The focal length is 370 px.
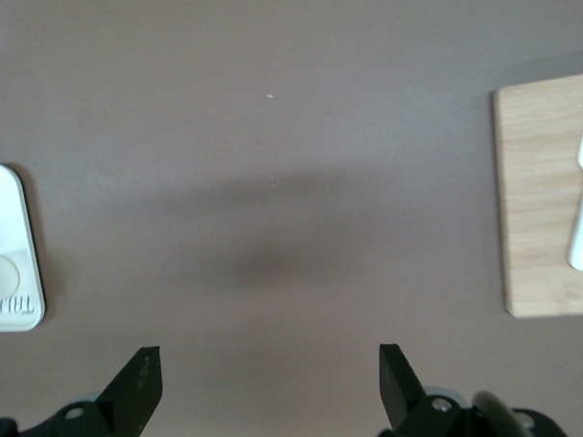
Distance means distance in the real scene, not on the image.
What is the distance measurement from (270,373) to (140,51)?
40.9 cm

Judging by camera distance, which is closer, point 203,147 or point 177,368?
point 203,147

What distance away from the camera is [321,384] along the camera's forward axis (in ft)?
1.47

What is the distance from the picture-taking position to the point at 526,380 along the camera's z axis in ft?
1.34

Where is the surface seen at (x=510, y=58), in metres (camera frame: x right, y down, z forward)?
(0.217, -0.158, 0.361)

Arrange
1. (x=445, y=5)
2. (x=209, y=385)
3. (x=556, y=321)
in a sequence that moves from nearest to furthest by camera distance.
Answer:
(x=445, y=5) → (x=556, y=321) → (x=209, y=385)

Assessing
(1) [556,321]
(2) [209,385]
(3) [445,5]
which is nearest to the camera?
(3) [445,5]

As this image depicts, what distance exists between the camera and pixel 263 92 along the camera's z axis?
15.92 inches

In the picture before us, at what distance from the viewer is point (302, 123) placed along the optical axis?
0.40 metres

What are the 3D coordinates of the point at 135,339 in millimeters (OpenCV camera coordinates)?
(-201, 156, 479)

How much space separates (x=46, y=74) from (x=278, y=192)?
0.31 metres

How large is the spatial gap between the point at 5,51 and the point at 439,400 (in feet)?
1.88

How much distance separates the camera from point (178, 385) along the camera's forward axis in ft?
1.57

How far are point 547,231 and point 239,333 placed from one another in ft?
1.17

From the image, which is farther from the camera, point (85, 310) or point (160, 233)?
point (85, 310)

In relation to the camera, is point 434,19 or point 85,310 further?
point 85,310

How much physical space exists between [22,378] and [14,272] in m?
0.15

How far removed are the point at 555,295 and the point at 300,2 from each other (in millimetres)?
404

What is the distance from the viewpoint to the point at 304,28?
0.39 meters

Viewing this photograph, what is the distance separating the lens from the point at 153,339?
475mm

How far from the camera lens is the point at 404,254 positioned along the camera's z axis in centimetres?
40.7

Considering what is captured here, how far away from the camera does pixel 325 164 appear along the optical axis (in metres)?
0.41

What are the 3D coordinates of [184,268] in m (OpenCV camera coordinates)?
(-0.130, 0.061, 0.452)
